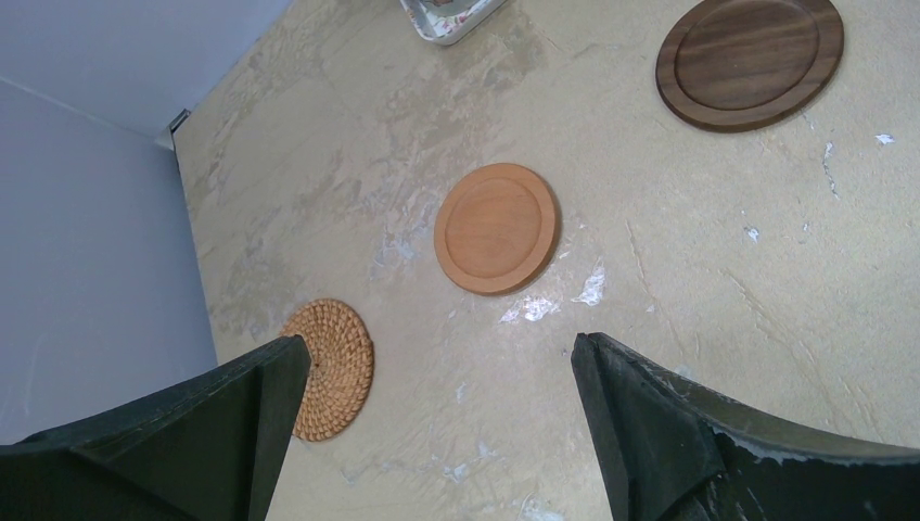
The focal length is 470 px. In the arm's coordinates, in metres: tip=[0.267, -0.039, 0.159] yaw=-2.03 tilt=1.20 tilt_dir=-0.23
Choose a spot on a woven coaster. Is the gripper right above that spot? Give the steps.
Woven coaster: at (327, 322)
Where the gripper would land: (577, 374)
Gap right in the image ≈ -0.194 m
Gap up in the image ≈ 0.046 m
Image right, in the arm's axes = (cos(yaw), sin(yaw)) = (cos(-2.03), sin(-2.03)) = (-0.443, -0.896)
Image up, in the arm's axes = (-sin(yaw), cos(yaw)) = (0.896, -0.443)
Move = gap right * image right + gap up * image up = -0.194 * (-0.443, -0.896) + 0.046 * (0.896, -0.443) = (0.127, 0.153) m
New position = tip + move = (0.267, -0.039) + (0.127, 0.153) = (0.394, 0.114) m
Distance to move = sqrt(0.127^2 + 0.153^2) = 0.199 m
Lined up (within 0.02 m)? 0.199 >= 0.02, so no
